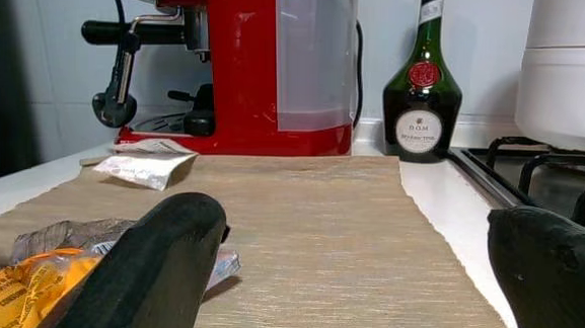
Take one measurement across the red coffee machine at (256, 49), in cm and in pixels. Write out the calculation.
Real size ~ 24.6 cm
Endpoints: (118, 49), (354, 49)
Apparent size = 354 - 118 = 236 px
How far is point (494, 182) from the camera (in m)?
0.39
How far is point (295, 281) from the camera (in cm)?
21.7
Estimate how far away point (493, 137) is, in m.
0.59
